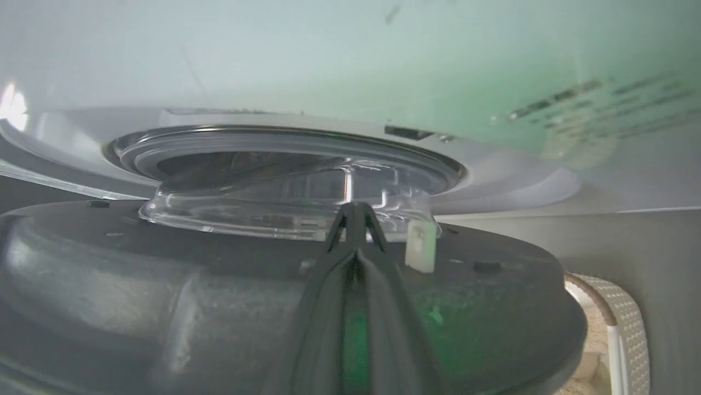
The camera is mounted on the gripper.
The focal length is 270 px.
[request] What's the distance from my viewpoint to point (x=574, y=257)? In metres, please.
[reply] 0.441 m
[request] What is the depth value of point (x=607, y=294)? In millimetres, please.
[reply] 309 mm
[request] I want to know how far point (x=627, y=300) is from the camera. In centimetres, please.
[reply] 32.9 cm
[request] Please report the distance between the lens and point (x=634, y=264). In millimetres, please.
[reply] 381 mm
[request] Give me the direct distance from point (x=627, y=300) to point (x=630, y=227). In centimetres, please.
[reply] 12.9 cm
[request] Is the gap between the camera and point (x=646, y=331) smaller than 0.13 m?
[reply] Nope
